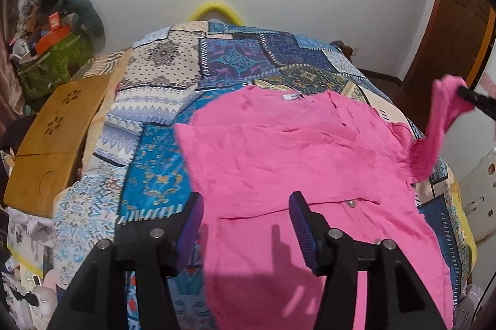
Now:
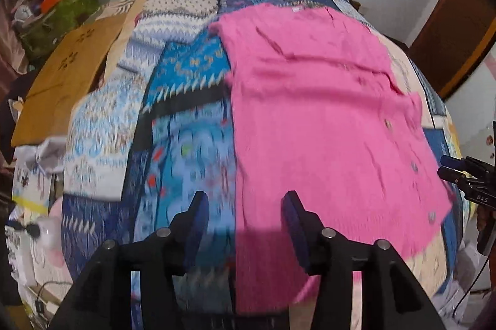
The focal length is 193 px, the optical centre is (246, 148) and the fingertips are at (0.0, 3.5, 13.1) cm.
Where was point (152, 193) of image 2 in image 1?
[133, 316]
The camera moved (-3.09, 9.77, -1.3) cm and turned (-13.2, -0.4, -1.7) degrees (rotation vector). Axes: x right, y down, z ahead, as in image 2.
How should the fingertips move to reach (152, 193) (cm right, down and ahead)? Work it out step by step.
Same point in image 1: (133, 316)
Lens distortion: too large to triangulate
Estimated depth ≈ 16.3 cm
Right of the camera ≈ -8.9 cm
Down from the camera ≈ 4.2 cm
Offset = (right, down, depth) - fingertips = (-8.9, 4.2, 16.3) - (0.0, 3.5, 13.1) = (-8.9, 0.7, 3.2) cm
Would closing now pinch that exact spot? no
